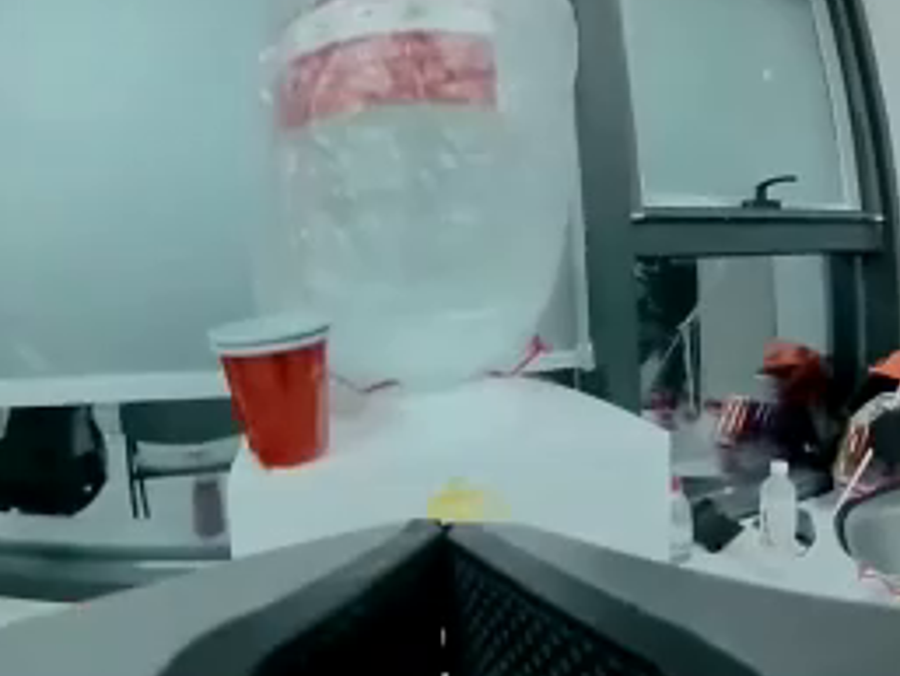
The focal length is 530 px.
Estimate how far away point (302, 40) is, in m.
0.38
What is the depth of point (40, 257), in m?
0.88
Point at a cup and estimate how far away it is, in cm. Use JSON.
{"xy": [278, 397], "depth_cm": 28.5}
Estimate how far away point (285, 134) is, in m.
0.39
